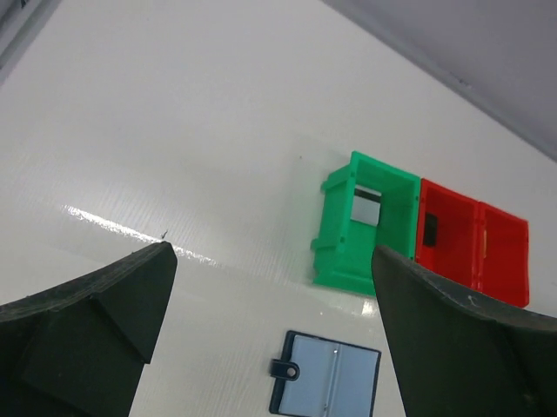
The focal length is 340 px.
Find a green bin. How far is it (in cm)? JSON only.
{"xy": [343, 232], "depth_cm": 42.1}
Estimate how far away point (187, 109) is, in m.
0.458
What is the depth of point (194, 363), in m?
0.403
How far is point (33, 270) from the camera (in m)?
0.359
